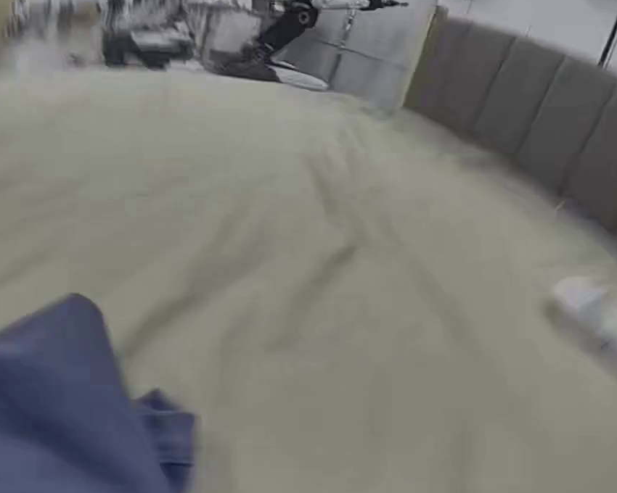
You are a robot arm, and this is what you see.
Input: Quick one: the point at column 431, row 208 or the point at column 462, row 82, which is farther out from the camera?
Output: The point at column 462, row 82.
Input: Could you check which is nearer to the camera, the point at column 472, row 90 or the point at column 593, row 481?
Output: The point at column 593, row 481.
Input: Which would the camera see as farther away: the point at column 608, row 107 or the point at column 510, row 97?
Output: The point at column 510, row 97.
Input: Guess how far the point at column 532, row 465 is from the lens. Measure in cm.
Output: Around 18.6 cm.
